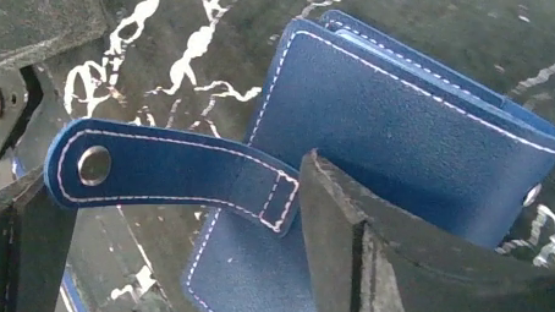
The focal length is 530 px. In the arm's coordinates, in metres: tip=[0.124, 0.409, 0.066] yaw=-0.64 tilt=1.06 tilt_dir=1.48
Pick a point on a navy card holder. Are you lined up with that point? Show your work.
Navy card holder: pixel (445, 147)
Going straight down, the gripper lands at: (186, 166)
Offset right in the image ≈ 0.062 m
Offset up in the image ≈ 0.007 m
Image right, in the arm's axes = (cos(yaw), sin(yaw)) = (cos(-0.64), sin(-0.64)) = (0.802, -0.597)
Image up, in the arm's axes = (-sin(yaw), cos(yaw)) = (0.597, 0.802)
Move = offset right × image right + offset up × image up = 0.062 × (0.802, -0.597) + 0.007 × (0.597, 0.802) = (0.054, -0.031) m
Target = tip + move = (0.124, 0.409) + (0.054, -0.031) = (0.178, 0.378) m
Length of the move = √(0.054² + (-0.031)²) = 0.062 m
Lined up (within 0.02 m)? 0.062 ≥ 0.02, so no
